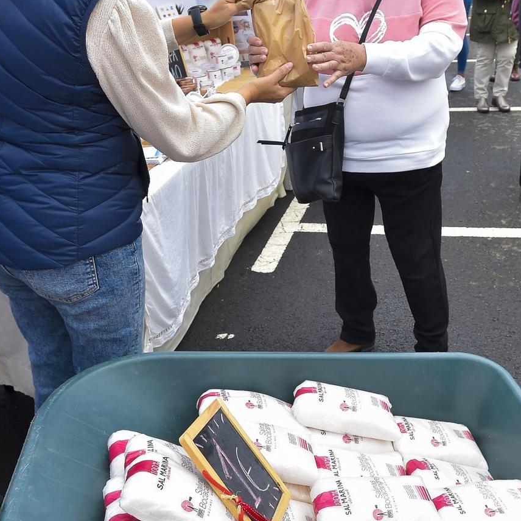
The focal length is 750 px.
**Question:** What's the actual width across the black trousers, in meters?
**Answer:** approximately 0.31m

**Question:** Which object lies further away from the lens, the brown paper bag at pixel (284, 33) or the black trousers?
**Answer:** the black trousers

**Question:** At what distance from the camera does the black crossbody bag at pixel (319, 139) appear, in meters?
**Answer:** approximately 2.06m

